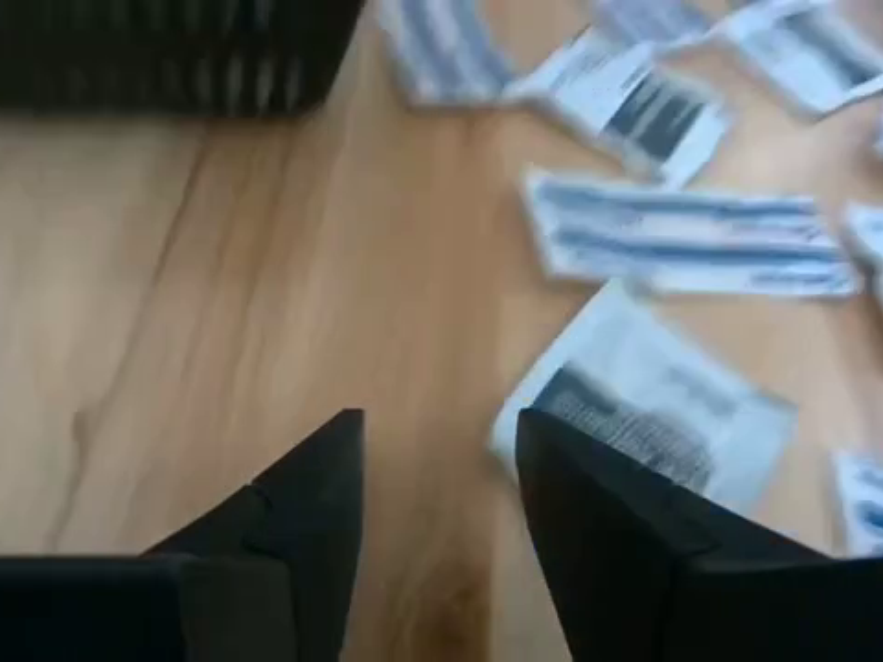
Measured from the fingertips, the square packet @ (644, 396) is 50 millimetres away.
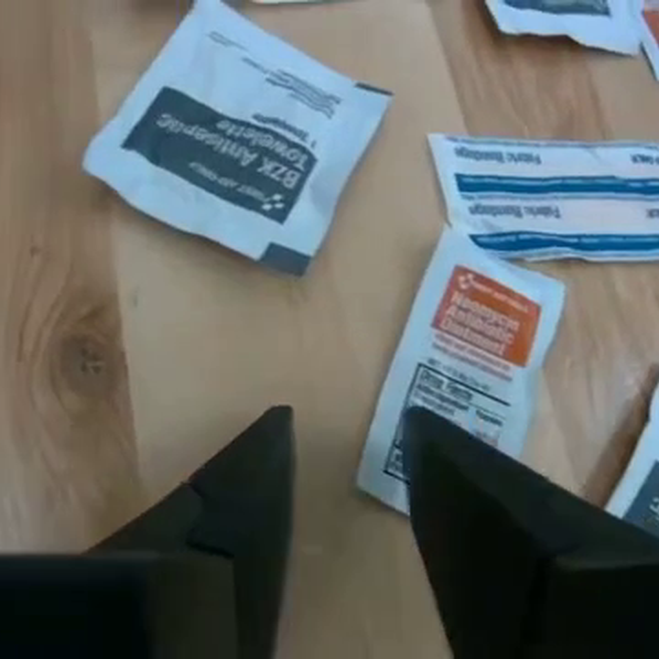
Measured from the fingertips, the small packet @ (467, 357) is 34 millimetres away.
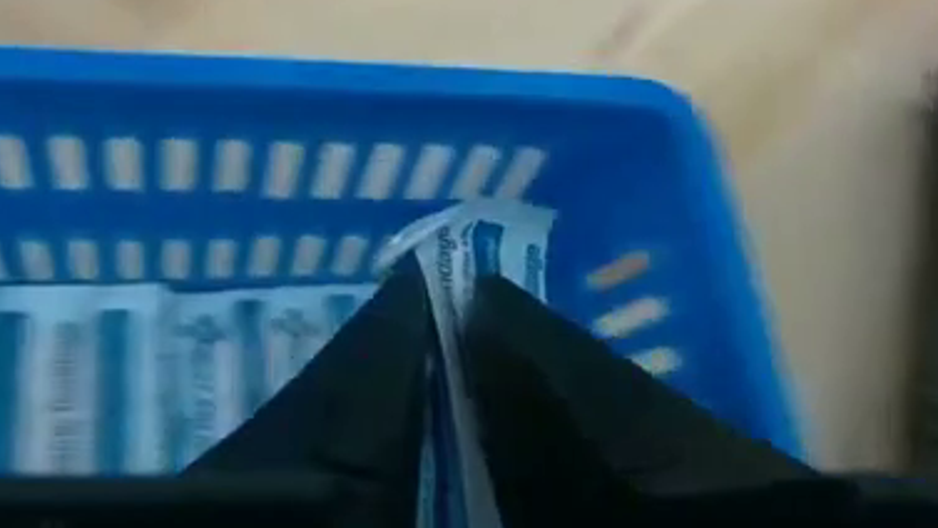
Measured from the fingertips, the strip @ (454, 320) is 6 millimetres away.
